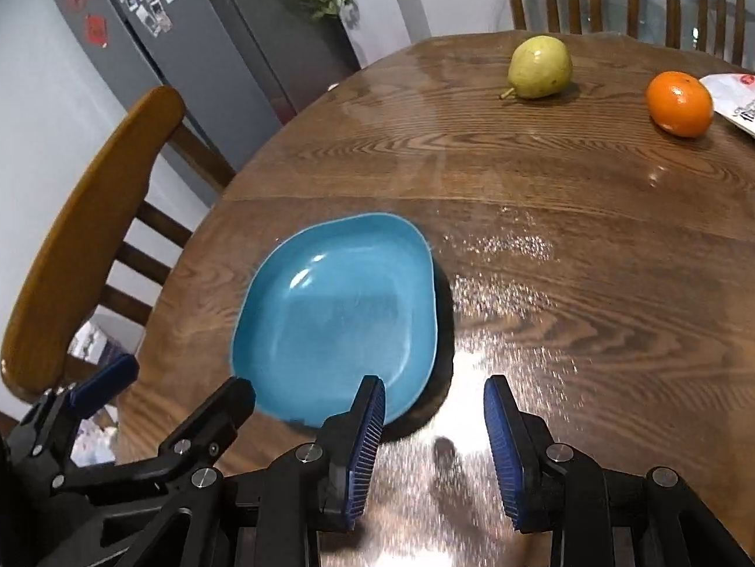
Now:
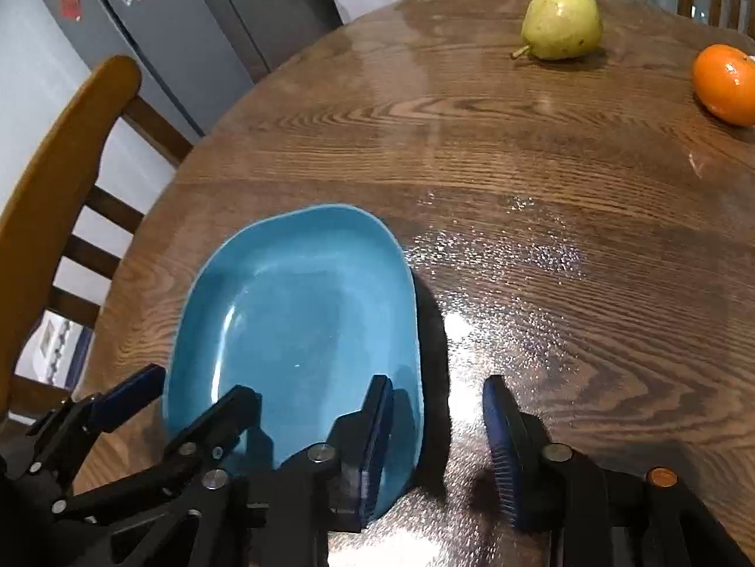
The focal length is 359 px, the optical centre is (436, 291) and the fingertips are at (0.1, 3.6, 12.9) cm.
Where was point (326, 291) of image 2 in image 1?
[365, 277]
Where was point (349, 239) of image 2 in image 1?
[384, 238]
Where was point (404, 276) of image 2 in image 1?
[426, 262]
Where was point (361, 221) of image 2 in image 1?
[393, 223]
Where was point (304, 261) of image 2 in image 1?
[347, 255]
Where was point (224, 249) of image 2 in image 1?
[280, 248]
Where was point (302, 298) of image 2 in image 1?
[345, 279]
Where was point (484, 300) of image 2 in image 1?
[475, 274]
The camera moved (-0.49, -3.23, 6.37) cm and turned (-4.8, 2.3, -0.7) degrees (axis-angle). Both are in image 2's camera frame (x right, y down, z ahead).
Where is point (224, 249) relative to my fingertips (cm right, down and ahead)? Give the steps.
Same point in image 1: (280, 248)
Lens distortion: too large to triangulate
Estimated depth ≈ 16.3 cm
Right of the camera ≈ -11.1 cm
Down from the camera ≈ -2.2 cm
Offset = (right, down, depth) − fingertips = (-11.1, -2.2, 16.3) − (0.1, 3.6, 12.9) = (-11.2, -5.8, 3.4) cm
Between the fingers? no
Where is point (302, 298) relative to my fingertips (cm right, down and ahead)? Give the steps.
Same point in image 1: (345, 279)
Lens distortion: small
With the camera's turn undone = (345, 279) rotated by (4.8, -2.3, 0.7) degrees = (329, 247)
Shift in y = 247 − 298 = -51 px
Pixels from centre = 247 − 291 = -44 px
Depth = (focal length × move down − pixels from centre × move ahead) / shift = (359 × (-3.23) − (-44) × 6.37) / (-51) = (-1159.57 − (-280.28)) / (-51) = -879.29 / (-51) = 17.2 cm
Right of the camera ≈ -6.8 cm
Down from the camera ≈ 0.3 cm
Offset = (right, down, depth) − fingertips = (-6.8, 0.3, 17.2) − (0.1, 3.6, 12.9) = (-6.9, -3.3, 4.3) cm
Between the fingers? no
